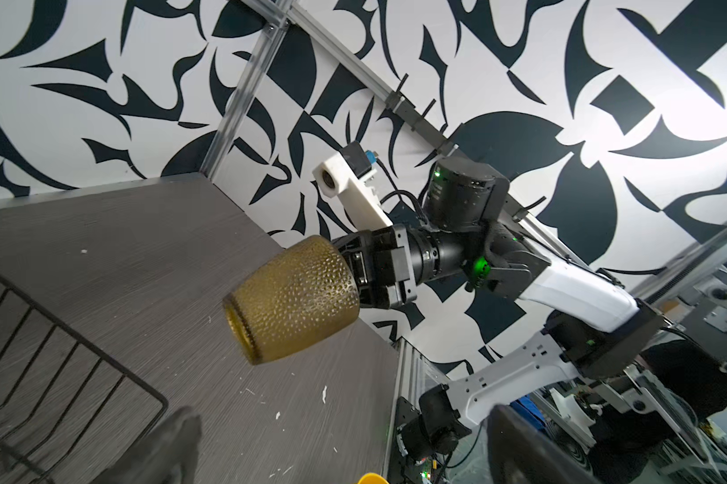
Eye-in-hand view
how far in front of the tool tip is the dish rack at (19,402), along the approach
15.0cm
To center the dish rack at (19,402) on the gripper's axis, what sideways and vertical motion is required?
Left by 33.1cm, down by 17.9cm
